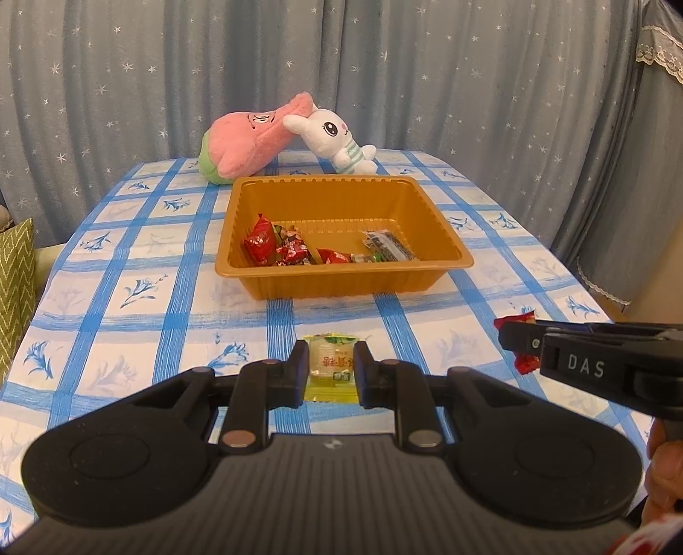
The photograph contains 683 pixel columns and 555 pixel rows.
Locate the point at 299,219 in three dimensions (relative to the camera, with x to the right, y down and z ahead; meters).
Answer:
(-0.049, -0.076, 0.470)

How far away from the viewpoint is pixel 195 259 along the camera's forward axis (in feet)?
1.29

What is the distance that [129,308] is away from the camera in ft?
1.04

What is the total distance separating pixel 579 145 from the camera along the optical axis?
85.2 centimetres

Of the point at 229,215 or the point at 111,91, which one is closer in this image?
the point at 229,215

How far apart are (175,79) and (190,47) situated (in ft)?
0.30

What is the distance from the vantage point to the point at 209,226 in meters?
0.45

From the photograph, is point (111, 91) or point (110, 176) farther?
point (110, 176)

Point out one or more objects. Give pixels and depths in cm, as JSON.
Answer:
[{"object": "tray", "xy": [440, 221], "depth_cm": 38.4}, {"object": "yellow-green candy", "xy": [332, 367], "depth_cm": 14.5}]

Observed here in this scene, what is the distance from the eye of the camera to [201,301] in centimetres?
33.9

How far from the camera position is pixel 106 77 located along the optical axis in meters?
0.54

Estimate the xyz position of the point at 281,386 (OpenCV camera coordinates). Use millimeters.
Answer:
(-16, 36, 93)

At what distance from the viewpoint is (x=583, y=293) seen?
380mm

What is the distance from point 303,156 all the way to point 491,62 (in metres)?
0.62

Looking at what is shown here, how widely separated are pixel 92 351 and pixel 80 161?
718 millimetres

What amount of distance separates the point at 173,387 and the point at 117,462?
3.8 cm

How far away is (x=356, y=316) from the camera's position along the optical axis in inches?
13.36
